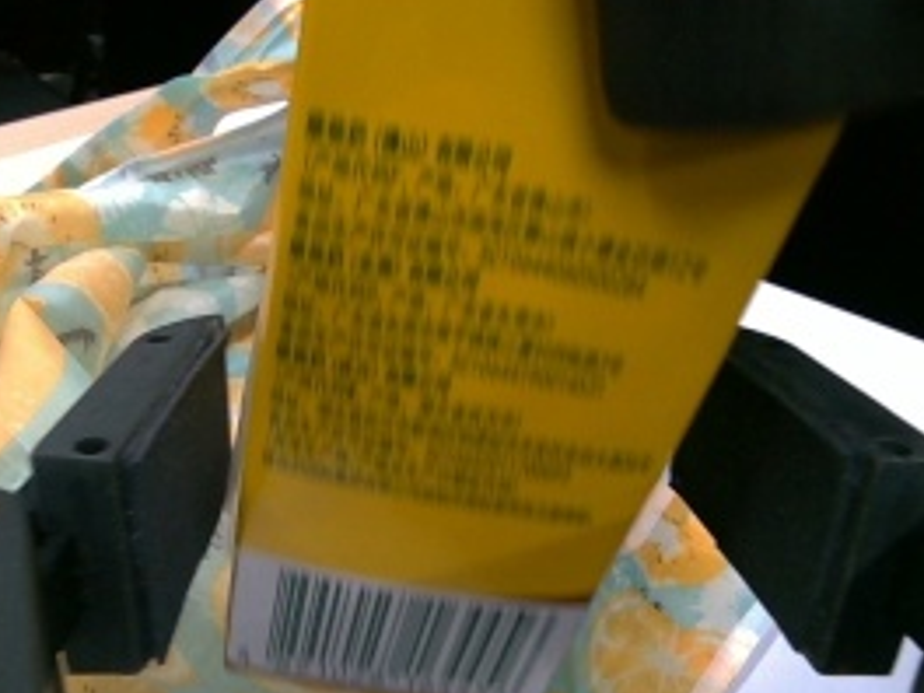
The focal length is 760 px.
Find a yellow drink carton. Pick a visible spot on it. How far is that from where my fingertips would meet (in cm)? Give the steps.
Where the fingertips would meet: pixel (473, 384), depth ~ 11.2 cm
Yellow drink carton: pixel (526, 246), depth ~ 5.6 cm
Ahead = object depth - fingertip depth = 5.6 - 11.2 = -5.6 cm
Right of the fingertips ~ -0.1 cm
Down from the fingertips ~ -1.1 cm
Total distance = sqrt(ahead**2 + right**2 + down**2) = sqrt((-5.6)**2 + (-0.1)**2 + (-1.1)**2) = 5.7 cm
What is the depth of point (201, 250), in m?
0.28
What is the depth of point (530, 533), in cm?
7.0
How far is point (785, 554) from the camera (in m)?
0.09
